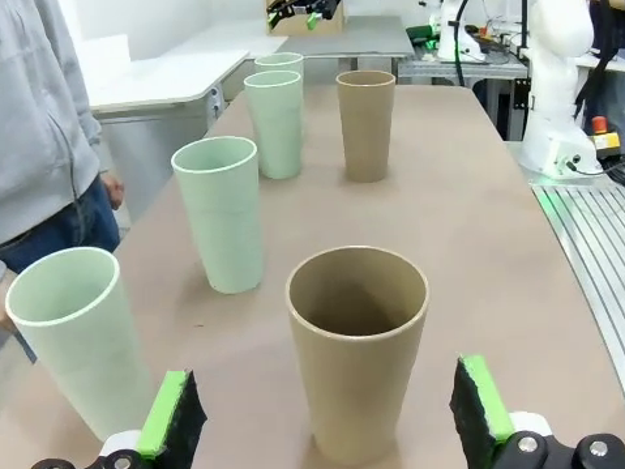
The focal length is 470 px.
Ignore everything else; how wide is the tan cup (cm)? 7.5 cm
